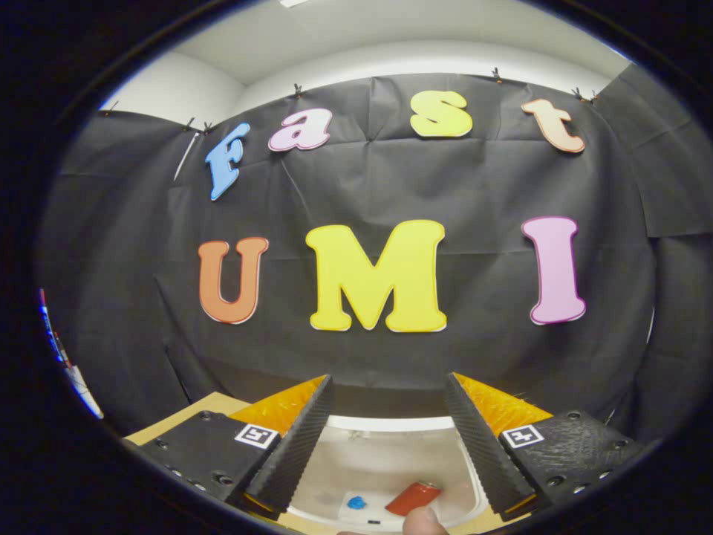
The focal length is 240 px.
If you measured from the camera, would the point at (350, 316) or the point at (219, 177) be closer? the point at (350, 316)
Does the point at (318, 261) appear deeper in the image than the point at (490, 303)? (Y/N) Y
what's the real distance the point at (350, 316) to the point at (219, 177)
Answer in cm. 79.0 cm
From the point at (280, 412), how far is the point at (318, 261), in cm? 54.6 cm
